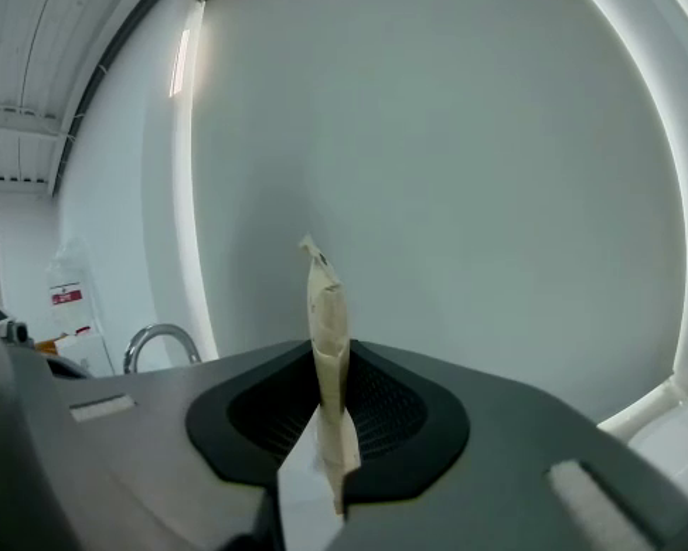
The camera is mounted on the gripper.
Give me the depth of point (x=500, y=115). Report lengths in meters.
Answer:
Roughly 0.308 meters
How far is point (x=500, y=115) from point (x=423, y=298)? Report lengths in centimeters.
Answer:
Roughly 41.7 centimeters
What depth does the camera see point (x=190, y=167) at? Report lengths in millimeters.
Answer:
Roughly 579 millimeters
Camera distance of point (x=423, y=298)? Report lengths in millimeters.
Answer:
Roughly 428 millimeters
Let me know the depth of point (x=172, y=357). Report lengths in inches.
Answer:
Roughly 20.4 inches
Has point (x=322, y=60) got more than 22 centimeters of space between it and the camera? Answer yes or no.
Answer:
Yes
